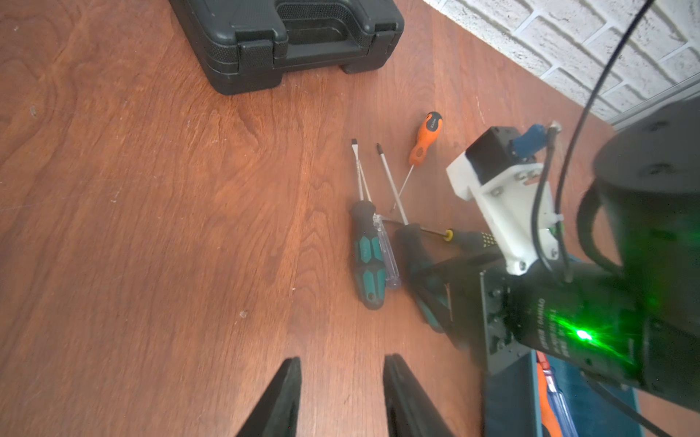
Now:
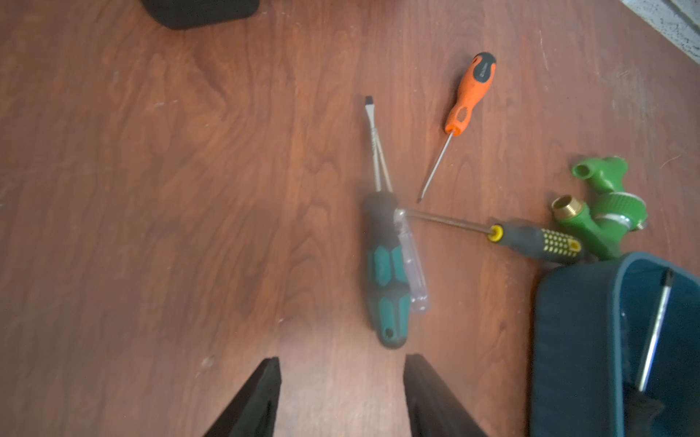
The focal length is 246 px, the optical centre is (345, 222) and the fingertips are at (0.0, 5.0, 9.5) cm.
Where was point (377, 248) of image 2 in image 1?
[361, 238]
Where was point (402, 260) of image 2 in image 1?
[379, 247]
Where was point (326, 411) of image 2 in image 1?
[326, 359]
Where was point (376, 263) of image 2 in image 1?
[361, 248]
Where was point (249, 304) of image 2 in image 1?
[272, 276]
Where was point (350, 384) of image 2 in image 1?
[343, 338]
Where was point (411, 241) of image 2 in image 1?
[386, 237]
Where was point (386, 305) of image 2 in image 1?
[368, 275]
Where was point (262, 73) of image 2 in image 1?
[281, 123]
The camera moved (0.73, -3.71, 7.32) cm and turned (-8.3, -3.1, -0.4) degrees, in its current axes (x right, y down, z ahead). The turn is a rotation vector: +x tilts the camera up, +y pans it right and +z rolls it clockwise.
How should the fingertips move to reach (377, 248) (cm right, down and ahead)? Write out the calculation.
Match in image 1: (361, 238)
Lens distortion: small
Corrected for the turn = (361, 238) rotated by (8.3, 3.1, 0.4) degrees = (374, 202)
Parallax in y = 202 − 248 = -46 px
Pixels from centre = 202 − 222 = -20 px
Depth = (focal length × move down − pixels from centre × move ahead) ÷ parallax = (246 × (-3.71) − (-20) × 7.32) ÷ (-46) = (-912.66 − (-146.4)) ÷ (-46) = -766.26 ÷ (-46) = 16.7 cm
Right of the camera = (x − centre x) × depth ÷ focal length = (377 − 345) × 16.7 ÷ 246 = 2.2 cm
Down from the camera = (y − centre y) × depth ÷ focal length = (248 − 222) × 16.7 ÷ 246 = 1.8 cm
From the fingertips = (right, down, depth) − fingertips = (2.2, 1.8, 16.7) − (0.0, 5.0, 9.5) = (2.2, -3.2, 7.2) cm
Between the fingers? no
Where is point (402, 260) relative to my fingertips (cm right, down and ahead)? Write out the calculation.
Match in image 1: (379, 247)
Lens distortion: small
Corrected for the turn = (379, 247) rotated by (8.3, 3.1, 0.4) degrees = (392, 212)
Parallax in y = 212 − 260 = -48 px
Pixels from centre = 212 − 222 = -10 px
Depth = (focal length × move down − pixels from centre × move ahead) ÷ parallax = (246 × (-3.71) − (-10) × 7.32) ÷ (-48) = (-912.66 − (-73.2)) ÷ (-48) = -839.46 ÷ (-48) = 17.5 cm
Right of the camera ≈ 4.1 cm
Down from the camera ≈ 2.5 cm
From the fingertips = (right, down, depth) − fingertips = (4.1, 2.5, 17.5) − (0.0, 5.0, 9.5) = (4.1, -2.5, 8.0) cm
Between the fingers? no
